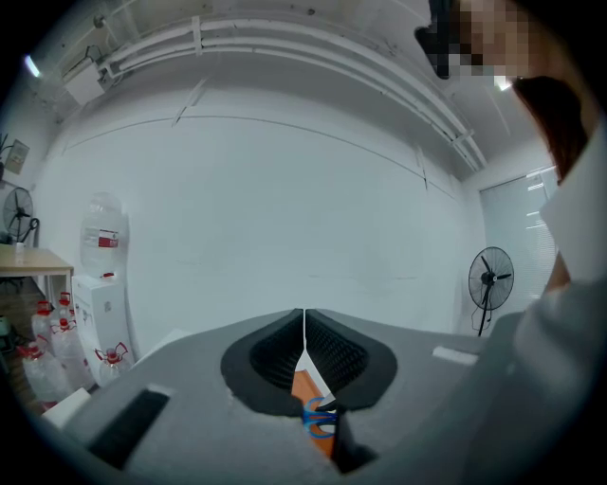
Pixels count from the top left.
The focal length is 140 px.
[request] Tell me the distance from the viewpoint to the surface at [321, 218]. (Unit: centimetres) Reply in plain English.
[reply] The surface at [321, 218] sits 93.9cm from the camera.
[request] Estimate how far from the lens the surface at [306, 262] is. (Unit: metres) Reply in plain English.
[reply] The surface at [306, 262] sits 0.880m from the camera.
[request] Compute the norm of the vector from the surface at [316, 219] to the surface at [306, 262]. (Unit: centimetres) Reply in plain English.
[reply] The distance from the surface at [316, 219] to the surface at [306, 262] is 29.0cm.
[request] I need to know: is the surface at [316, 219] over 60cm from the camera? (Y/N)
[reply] Y
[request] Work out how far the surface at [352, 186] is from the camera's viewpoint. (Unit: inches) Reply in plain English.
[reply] The depth of the surface at [352, 186] is 40.8in.
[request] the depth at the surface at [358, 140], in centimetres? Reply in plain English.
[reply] In camera coordinates, the surface at [358, 140] has a depth of 112.2cm.
